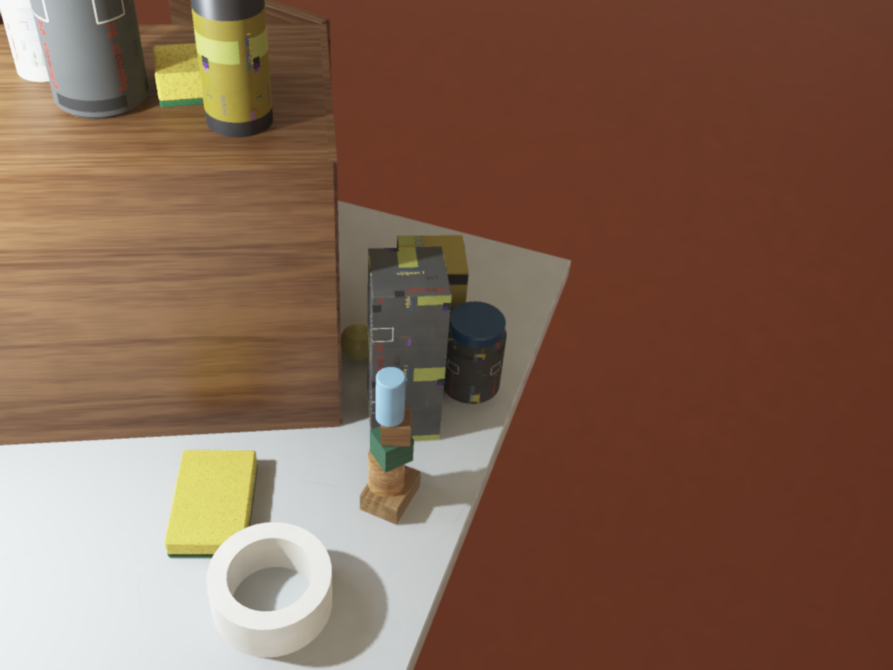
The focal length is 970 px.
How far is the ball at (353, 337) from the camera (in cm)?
114.1
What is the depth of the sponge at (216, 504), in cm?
94.6
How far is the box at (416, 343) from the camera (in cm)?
94.5
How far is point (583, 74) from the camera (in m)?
3.22
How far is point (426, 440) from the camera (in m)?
1.05
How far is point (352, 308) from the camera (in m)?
1.20
